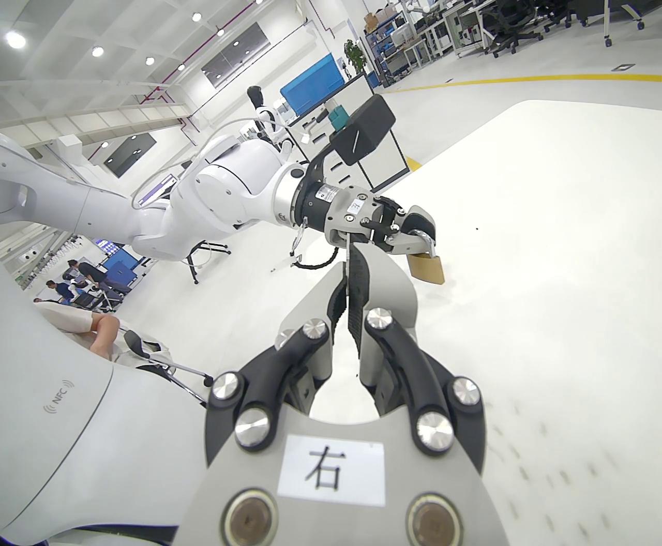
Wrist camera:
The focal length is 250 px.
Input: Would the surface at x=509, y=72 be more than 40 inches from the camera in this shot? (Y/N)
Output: Y
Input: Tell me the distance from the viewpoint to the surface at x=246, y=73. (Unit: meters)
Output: about 4.949 meters
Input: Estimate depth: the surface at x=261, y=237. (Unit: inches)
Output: about 128.9 inches
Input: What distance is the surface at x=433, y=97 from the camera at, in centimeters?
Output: about 331.7 centimeters
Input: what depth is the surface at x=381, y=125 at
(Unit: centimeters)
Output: about 21.5 centimeters
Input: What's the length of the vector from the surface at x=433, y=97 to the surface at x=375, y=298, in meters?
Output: about 4.160 meters
